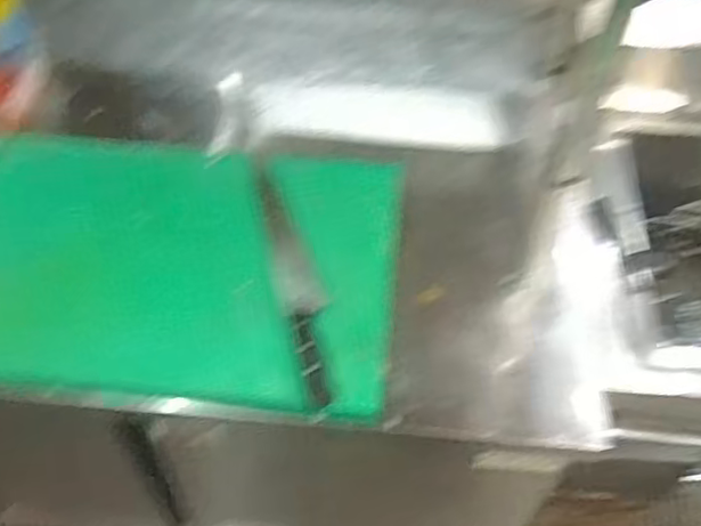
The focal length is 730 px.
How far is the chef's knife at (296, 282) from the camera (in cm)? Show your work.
Edge pixels: (263, 158), (328, 407)
Physical size across the line of sight ≈ 32.3 cm
Apparent size = sqrt((328 - 263)^2 + (407 - 158)^2) = 257 px
Depth = focal length * physical size / apparent size = 730 * 32.3 / 257 = 91.7 cm
